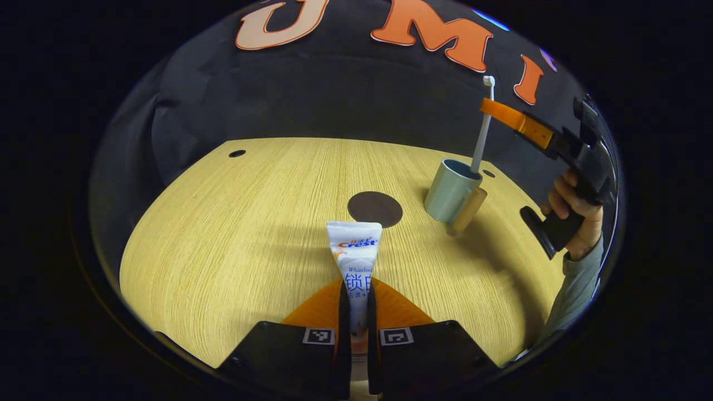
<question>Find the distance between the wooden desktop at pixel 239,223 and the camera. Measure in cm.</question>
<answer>around 22.9 cm</answer>
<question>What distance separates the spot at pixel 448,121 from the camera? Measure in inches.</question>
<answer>around 18.8 in</answer>
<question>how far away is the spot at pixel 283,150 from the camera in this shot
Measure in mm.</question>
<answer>around 440 mm</answer>
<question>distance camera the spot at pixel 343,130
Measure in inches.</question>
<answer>around 20.5 in</answer>
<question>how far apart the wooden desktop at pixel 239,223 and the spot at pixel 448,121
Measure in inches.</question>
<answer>around 25.5 in</answer>
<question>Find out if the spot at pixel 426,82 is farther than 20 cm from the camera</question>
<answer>yes</answer>
